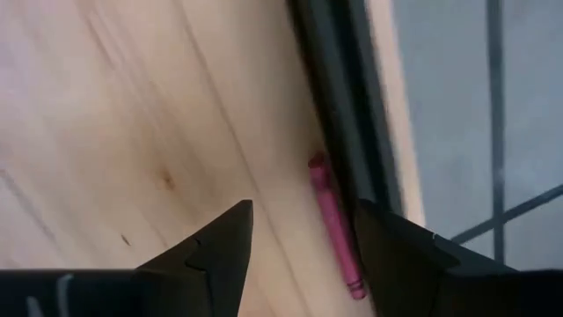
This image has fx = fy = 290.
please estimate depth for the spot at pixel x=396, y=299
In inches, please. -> 3.0 inches.
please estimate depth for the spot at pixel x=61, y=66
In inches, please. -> 3.5 inches.
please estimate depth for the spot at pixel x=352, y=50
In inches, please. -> 3.5 inches.
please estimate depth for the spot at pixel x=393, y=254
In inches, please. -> 3.1 inches.
